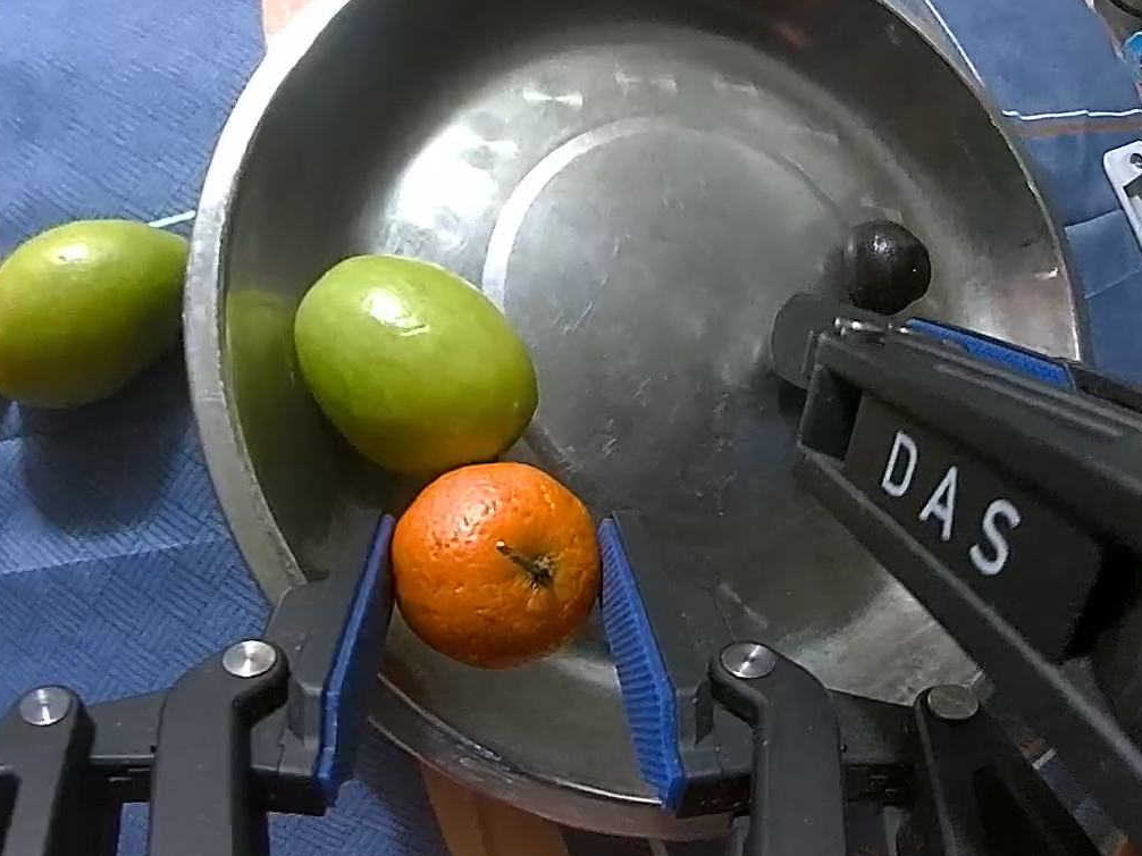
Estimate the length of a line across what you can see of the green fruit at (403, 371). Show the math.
Real size ≈ 3.7 cm
Edge pixels: (339, 428), (487, 298)
Size in pixels = √((487 - 339)² + (428 - 298)²) = 197 px
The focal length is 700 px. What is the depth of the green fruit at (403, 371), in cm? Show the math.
Distance from the camera = focal length · real size / size in pixels = 700 · 3.7 / 197 = 13.1 cm
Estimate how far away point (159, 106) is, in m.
0.16
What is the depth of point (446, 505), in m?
0.11
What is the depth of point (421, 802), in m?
0.13
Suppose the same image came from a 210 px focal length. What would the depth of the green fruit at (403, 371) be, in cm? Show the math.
Distance from the camera = focal length · real size / size in pixels = 210 · 3.7 / 197 = 3.9 cm
